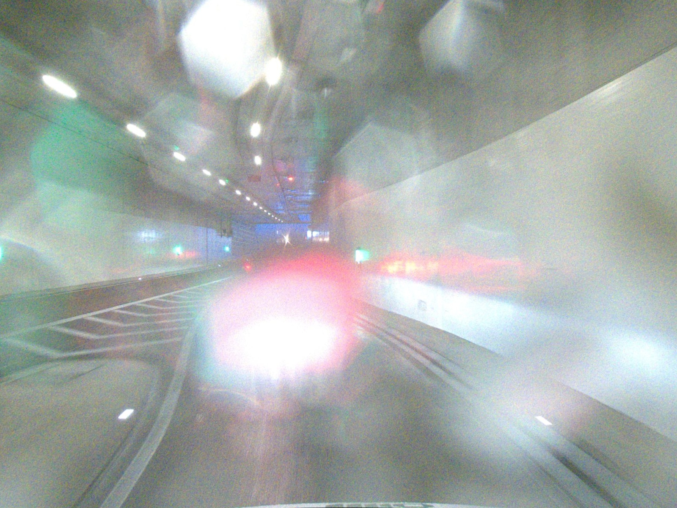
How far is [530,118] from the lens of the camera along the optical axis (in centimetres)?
883

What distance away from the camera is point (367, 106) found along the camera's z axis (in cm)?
1804

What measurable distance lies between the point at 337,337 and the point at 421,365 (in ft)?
10.4

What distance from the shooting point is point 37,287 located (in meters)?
23.5

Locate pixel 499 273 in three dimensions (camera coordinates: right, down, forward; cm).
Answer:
(238, 28, 1012)

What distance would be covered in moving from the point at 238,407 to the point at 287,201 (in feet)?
154

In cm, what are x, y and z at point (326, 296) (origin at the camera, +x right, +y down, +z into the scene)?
(-40, 140, 2361)

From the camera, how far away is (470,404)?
277 inches

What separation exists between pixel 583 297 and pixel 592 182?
1175 mm

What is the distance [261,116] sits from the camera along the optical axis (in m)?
19.0

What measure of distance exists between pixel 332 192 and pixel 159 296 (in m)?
9.10

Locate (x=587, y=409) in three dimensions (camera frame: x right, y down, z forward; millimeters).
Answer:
(2504, 1487, 6850)

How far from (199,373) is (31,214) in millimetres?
16875

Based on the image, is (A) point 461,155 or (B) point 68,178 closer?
(A) point 461,155

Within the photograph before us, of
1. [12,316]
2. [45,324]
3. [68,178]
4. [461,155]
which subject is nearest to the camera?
[461,155]

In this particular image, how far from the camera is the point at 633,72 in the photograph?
6.19 metres

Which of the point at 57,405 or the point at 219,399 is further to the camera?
the point at 219,399

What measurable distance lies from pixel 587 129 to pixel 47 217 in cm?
2158

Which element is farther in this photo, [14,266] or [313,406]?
[14,266]

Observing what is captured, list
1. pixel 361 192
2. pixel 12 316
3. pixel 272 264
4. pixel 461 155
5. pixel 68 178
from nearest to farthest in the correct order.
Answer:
pixel 461 155
pixel 12 316
pixel 361 192
pixel 272 264
pixel 68 178

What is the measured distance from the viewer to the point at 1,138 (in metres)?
20.9

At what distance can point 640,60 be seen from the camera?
6.10 metres

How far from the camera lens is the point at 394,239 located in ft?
54.9
